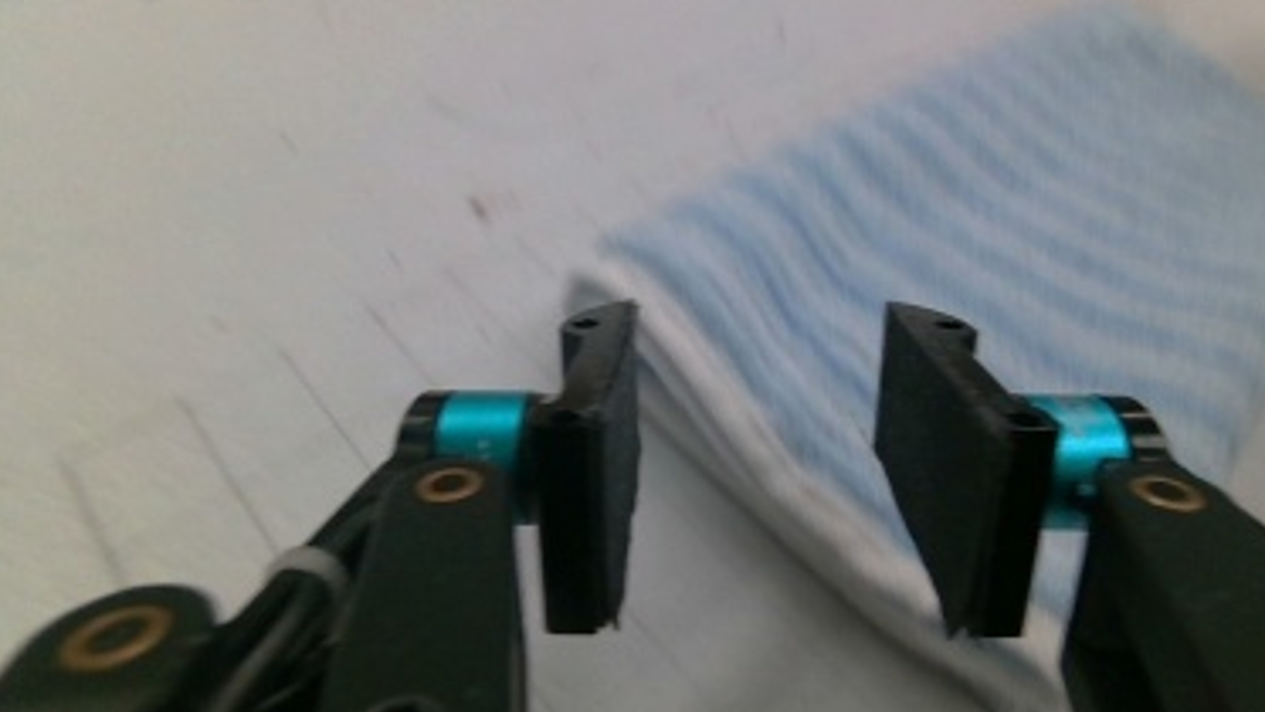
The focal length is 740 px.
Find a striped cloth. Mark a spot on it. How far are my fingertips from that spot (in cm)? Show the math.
Where the fingertips would meet: pixel (751, 377), depth ≈ 11.4 cm
Striped cloth: pixel (1076, 198), depth ≈ 23.5 cm
Ahead = object depth - fingertip depth = 23.5 - 11.4 = 12.1 cm
Right of the fingertips ≈ 11.5 cm
Down from the fingertips ≈ -4.9 cm
Straight-line distance = √(ahead² + right² + down²) = √(12.1² + 11.5² + (-4.9)²) = 17.4 cm
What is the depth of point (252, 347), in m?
0.153
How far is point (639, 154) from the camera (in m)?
0.219
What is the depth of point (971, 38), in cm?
31.2
